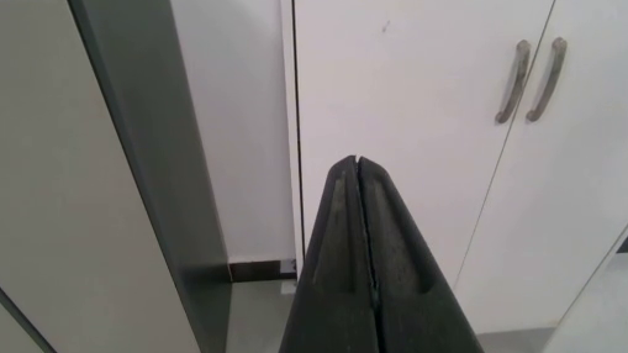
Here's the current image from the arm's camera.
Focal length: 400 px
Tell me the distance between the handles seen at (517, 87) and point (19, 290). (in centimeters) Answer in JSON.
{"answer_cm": 66.1}

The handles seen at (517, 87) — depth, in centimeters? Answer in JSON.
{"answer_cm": 43.3}

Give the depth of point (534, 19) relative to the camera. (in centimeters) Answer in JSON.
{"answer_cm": 39.6}

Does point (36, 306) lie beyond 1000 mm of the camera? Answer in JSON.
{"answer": false}

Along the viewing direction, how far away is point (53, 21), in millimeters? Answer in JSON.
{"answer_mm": 342}

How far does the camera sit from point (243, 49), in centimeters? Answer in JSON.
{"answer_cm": 59.8}

